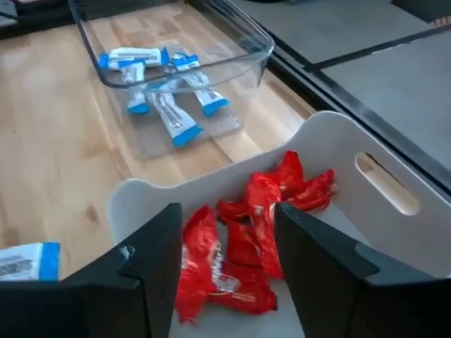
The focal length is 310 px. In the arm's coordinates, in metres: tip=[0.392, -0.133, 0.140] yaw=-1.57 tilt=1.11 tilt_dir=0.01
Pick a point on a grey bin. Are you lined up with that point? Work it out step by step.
Grey bin: at (428, 238)
Where the gripper would land if lowered vertically: (223, 330)
Gap right in the image ≈ 0.135 m
Gap up in the image ≈ 0.040 m
Image right, in the arm's axes = (cos(yaw), sin(yaw)) = (cos(-1.57), sin(-1.57)) = (0.001, -1.000)
Image up, in the arm's axes = (-sin(yaw), cos(yaw)) = (1.000, 0.001)
Move = gap right · image right + gap up · image up = 0.135 · (0.001, -1.000) + 0.040 · (1.000, 0.001) = (0.040, -0.135) m
New position = tip + move = (0.392, -0.133) + (0.040, -0.135) = (0.432, -0.268) m
Distance to move = √(0.040² + (-0.135)²) = 0.141 m
Lined up (within 0.02 m)? 0.141 ≥ 0.02, so no
